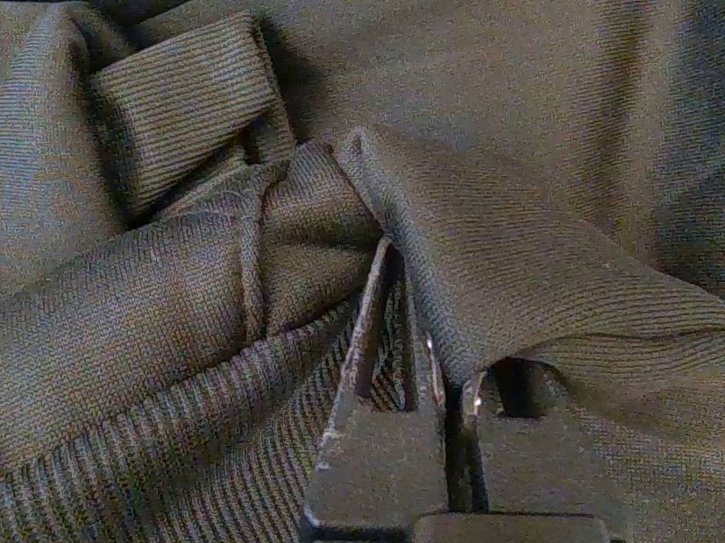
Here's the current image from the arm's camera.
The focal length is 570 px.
I'm wondering how far the ribbed cuff at (x=188, y=98) is from point (x=309, y=137). In meters, please. Answer: 0.033m
From where this photo was taken, how far away is the ribbed cuff at (x=188, y=98) in meters? Answer: 0.149m
What's the camera depth reading for point (x=262, y=26) in meters? Answer: 0.152m
What's the distance from my viewpoint to point (x=438, y=88) in meters? Answer: 0.150m
Tell me the distance between point (x=259, y=76) and point (x=438, y=88). In meters, please. Answer: 0.047m
Between point (x=605, y=98) and point (x=262, y=26), how far is it in meters? Answer: 0.093m
